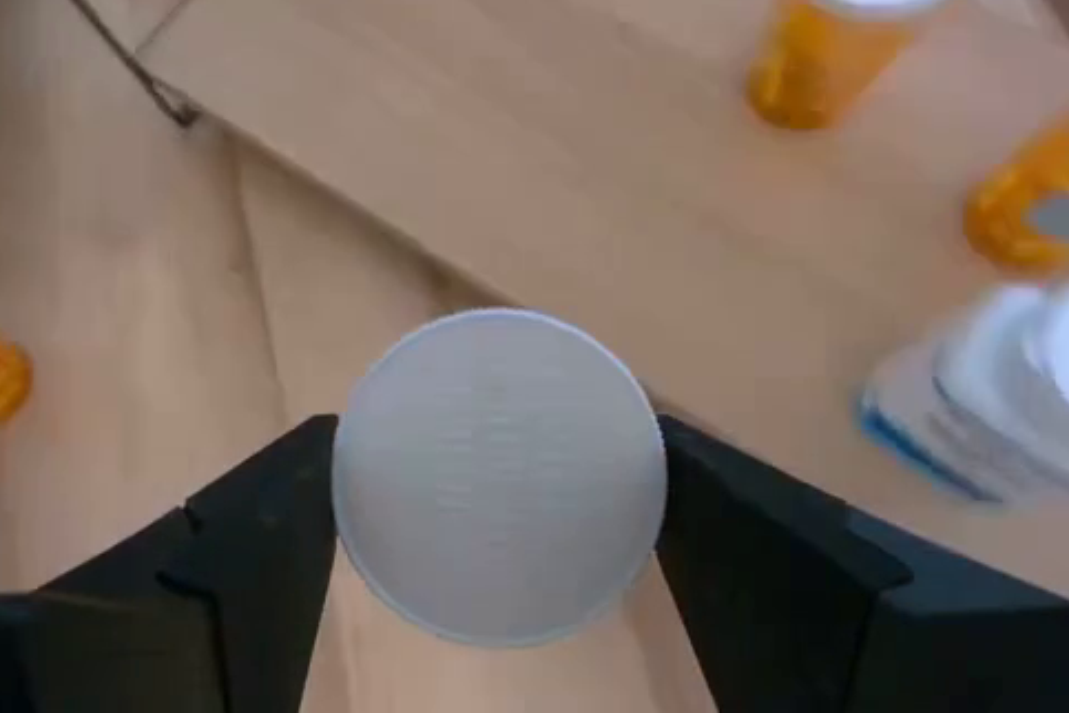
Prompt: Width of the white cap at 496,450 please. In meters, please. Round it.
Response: I'd say 0.04 m.

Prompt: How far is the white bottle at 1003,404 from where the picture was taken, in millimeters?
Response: Close to 168 mm.

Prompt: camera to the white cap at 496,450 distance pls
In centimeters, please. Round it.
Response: That's 9 cm.

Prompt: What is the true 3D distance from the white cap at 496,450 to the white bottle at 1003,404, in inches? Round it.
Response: About 6 in.

